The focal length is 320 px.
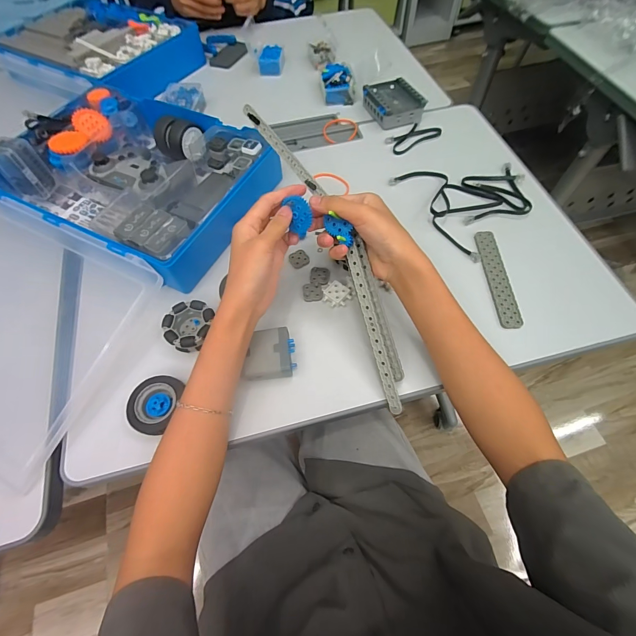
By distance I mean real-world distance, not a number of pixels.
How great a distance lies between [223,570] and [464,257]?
0.51m

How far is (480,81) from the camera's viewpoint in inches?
41.26

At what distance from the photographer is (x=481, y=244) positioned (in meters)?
0.45

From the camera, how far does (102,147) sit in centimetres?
52.9

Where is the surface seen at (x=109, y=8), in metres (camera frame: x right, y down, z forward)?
(-0.468, -0.694, 0.754)

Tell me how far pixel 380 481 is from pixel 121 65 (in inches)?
32.83

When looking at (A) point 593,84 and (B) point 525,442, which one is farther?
(A) point 593,84

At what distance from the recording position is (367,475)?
17.09 inches

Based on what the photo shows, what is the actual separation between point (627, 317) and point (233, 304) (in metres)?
0.49

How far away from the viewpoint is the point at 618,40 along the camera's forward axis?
671mm

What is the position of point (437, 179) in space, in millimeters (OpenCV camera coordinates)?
(187, -216, 511)

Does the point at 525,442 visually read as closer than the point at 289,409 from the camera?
Yes

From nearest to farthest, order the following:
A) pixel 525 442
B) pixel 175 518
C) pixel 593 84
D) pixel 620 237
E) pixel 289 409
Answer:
pixel 175 518, pixel 525 442, pixel 289 409, pixel 593 84, pixel 620 237

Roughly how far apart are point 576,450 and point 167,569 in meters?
1.08

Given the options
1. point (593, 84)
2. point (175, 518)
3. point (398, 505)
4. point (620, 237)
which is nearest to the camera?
point (175, 518)

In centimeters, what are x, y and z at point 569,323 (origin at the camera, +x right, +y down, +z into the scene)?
(38.1, 1.0, 48.6)

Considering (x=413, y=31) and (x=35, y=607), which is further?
(x=413, y=31)

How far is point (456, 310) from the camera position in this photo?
0.33 m

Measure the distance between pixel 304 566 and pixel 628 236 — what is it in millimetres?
1543

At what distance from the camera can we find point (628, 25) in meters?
0.68

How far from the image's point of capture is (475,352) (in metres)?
0.32

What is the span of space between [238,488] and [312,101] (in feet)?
2.29

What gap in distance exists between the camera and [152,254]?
0.38 metres
